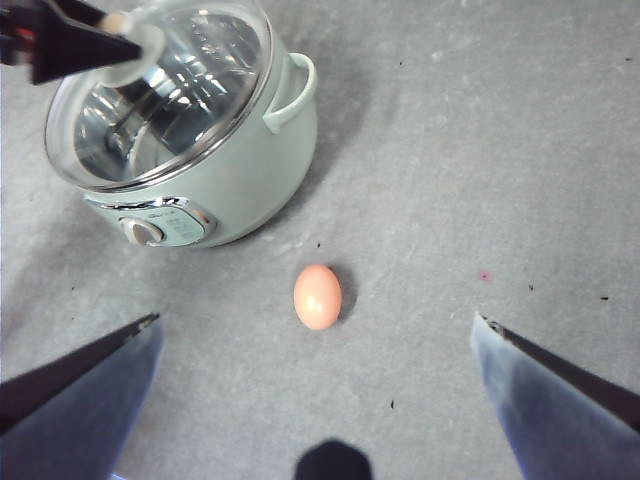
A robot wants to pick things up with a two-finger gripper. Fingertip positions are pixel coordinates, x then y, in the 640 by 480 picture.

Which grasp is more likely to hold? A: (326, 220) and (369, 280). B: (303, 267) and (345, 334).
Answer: B

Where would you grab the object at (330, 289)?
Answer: [[291, 304], [355, 298]]

